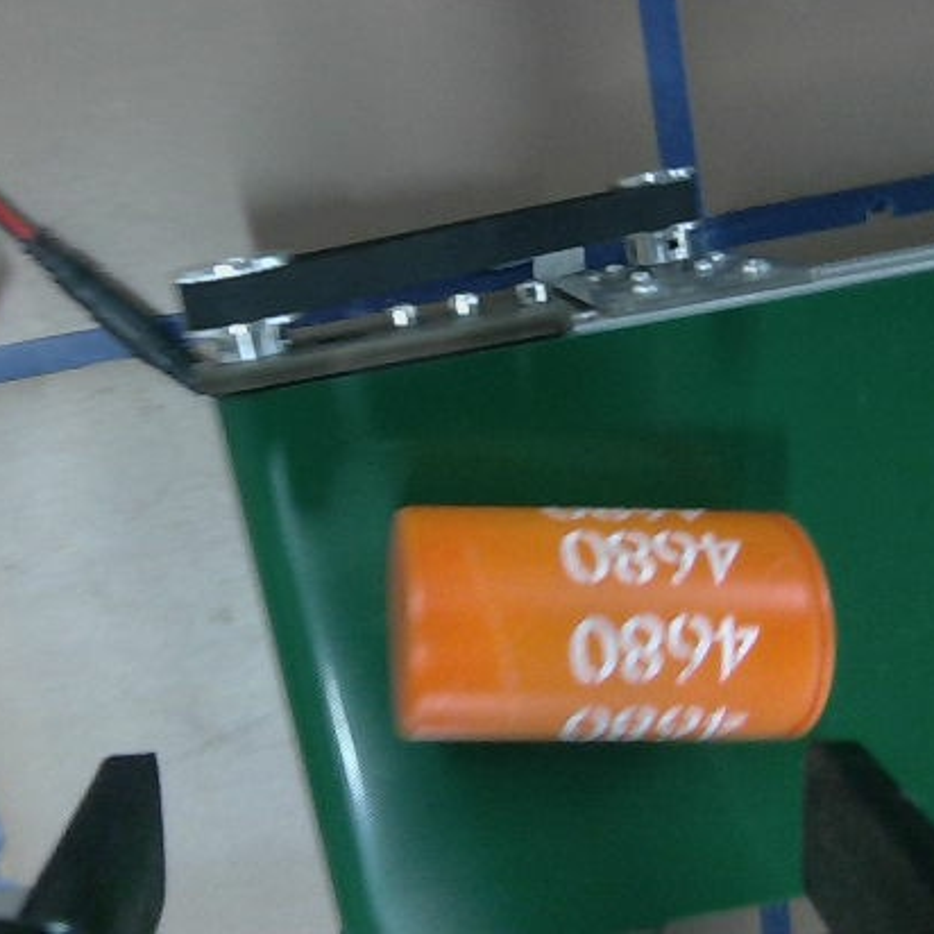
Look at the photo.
**Question:** Suppose you drive the end effector forward by 20cm. Would you still come up short of the green tray near column 916, row 413? Return a boolean.
**Answer:** False

**Question:** Suppose you drive the end effector forward by 9cm. Would you still come up short of the orange cylinder? Return a boolean.
**Answer:** False

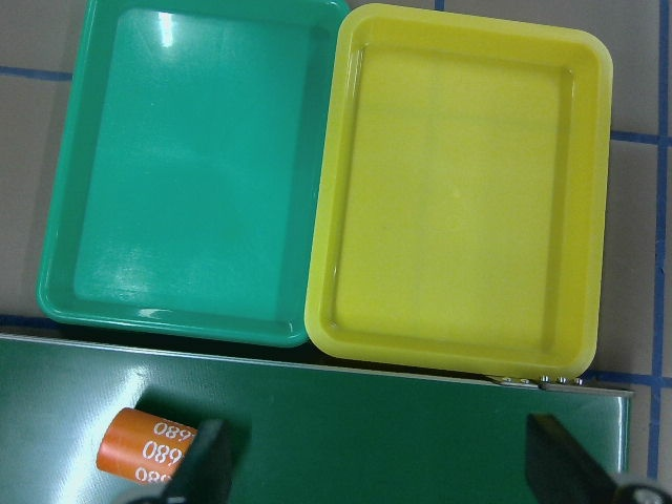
**Question:** Suppose you drive the end effector forward by 74cm. Would you still come up short of the green tray near column 183, row 214? Return a boolean.
**Answer:** False

**Question:** Suppose you drive the end effector forward by 10cm. Would you still come up short of the orange cylinder? Return a boolean.
**Answer:** True

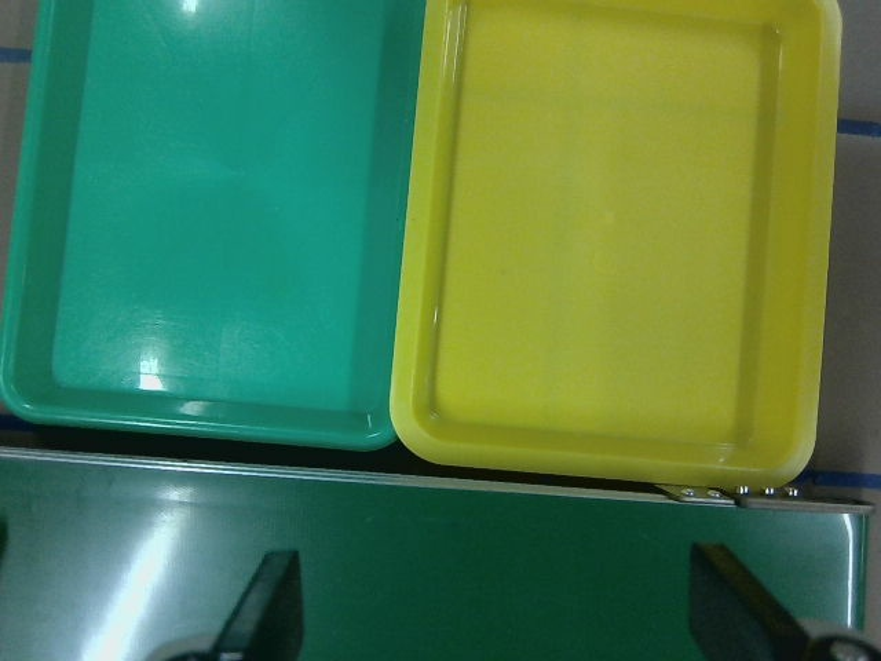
**Question:** Suppose you drive the end effector forward by 10cm. Would you still come up short of the yellow tray near column 613, row 285? Return a boolean.
**Answer:** True

**Question:** Suppose you drive the end effector forward by 50cm. Would you still come up short of the green tray near column 209, row 227? Return a boolean.
**Answer:** False

